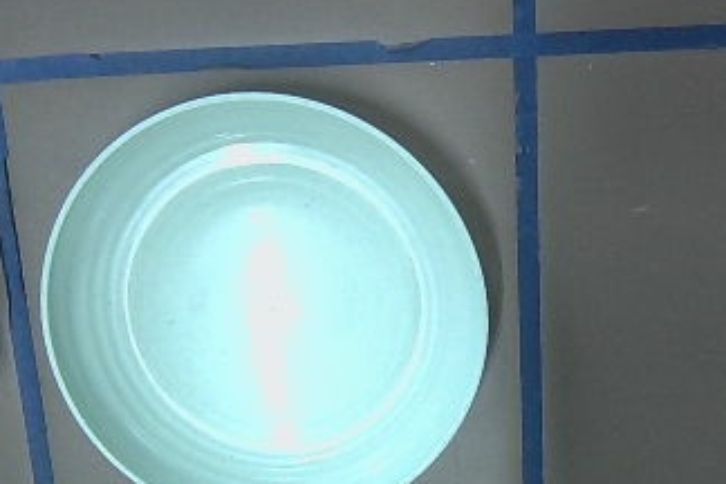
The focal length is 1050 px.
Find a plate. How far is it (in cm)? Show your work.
Location: (267, 312)
Endpoints: (104, 151), (422, 469)
Apparent span = √((422 - 104)² + (469 - 151)²) = 450 px
True span ≈ 19.7 cm
Distance = focal length × true span / apparent span = 1050 × 19.7 / 450 = 46.0 cm
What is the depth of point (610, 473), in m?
0.503
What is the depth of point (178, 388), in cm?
48.9
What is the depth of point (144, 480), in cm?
48.2
